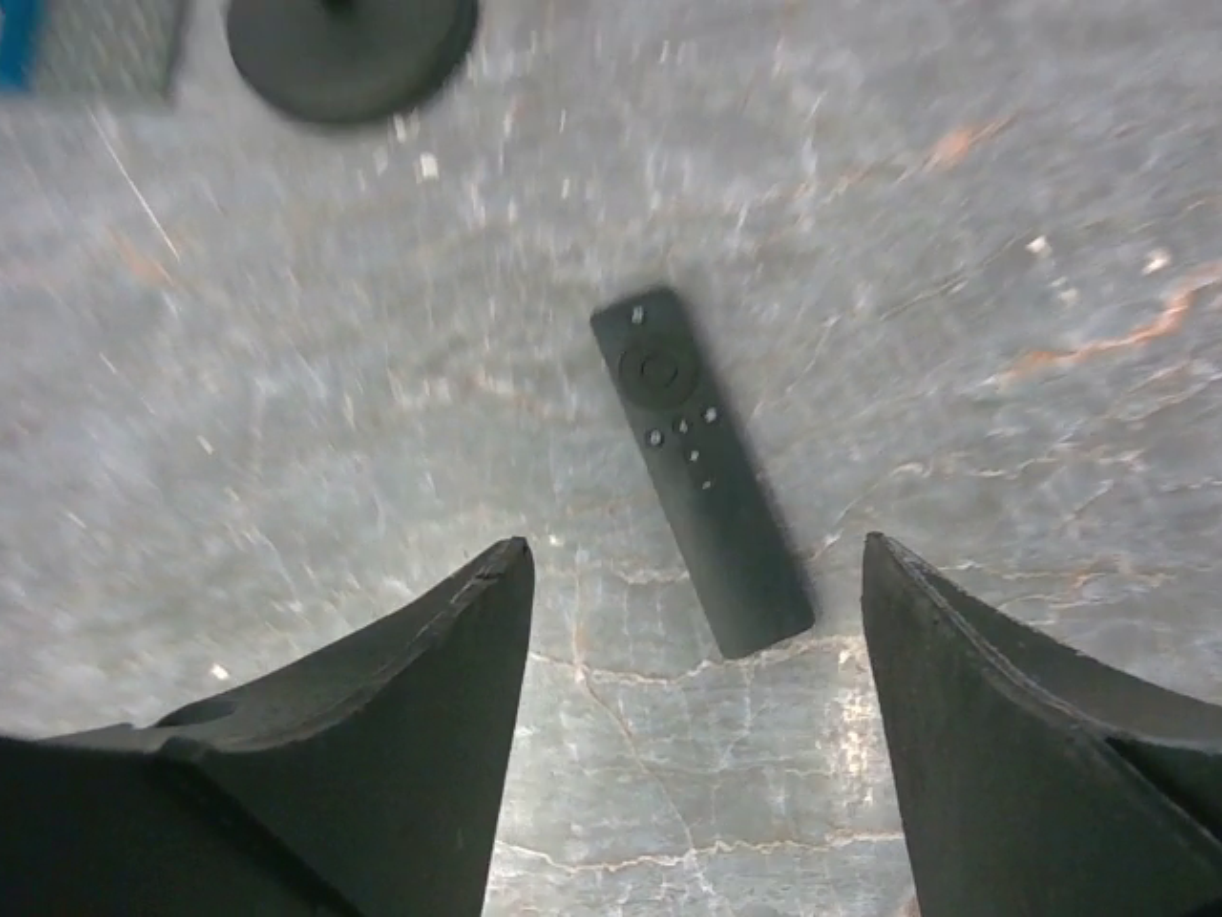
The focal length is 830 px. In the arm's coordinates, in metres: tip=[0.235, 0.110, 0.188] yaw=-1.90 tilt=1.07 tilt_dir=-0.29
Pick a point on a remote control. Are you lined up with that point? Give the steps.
Remote control: pixel (745, 572)
Where the gripper would land if lowered vertically: (739, 587)
Gap right in the picture ~ 0.002 m
Gap up in the picture ~ 0.006 m
Picture right, in the arm's axes = (cos(yaw), sin(yaw)) = (cos(-1.90), sin(-1.90)) = (-0.323, -0.946)
Picture up, in the arm's axes = (-sin(yaw), cos(yaw)) = (0.946, -0.323)
Move = gap right * picture right + gap up * picture up = 0.002 * (-0.323, -0.946) + 0.006 * (0.946, -0.323) = (0.005, -0.004) m
Target = tip + move = (0.235, 0.110) + (0.005, -0.004) = (0.240, 0.106) m
Length of the move = sqrt(0.005**2 + (-0.004)**2) = 0.006 m
Lined up (within 0.02 m)? 0.006 < 0.02, so yes
